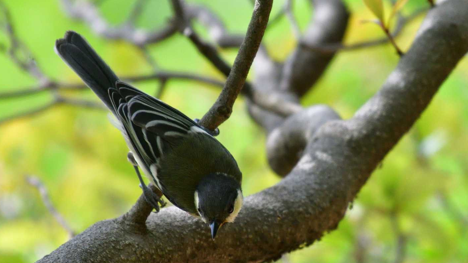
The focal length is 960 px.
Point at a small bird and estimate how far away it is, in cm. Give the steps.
Pixel: (163, 143)
Opposite edges: (61, 39), (234, 218)
Size in the image = √((234 - 61)² + (218 - 39)²) = 249 px
True size ≈ 13.5 cm
Depth = focal length · true size / size in the image = 960 · 13.5 / 249 = 52.0 cm
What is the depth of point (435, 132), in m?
0.69
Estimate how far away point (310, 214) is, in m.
0.42
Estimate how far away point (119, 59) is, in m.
0.76
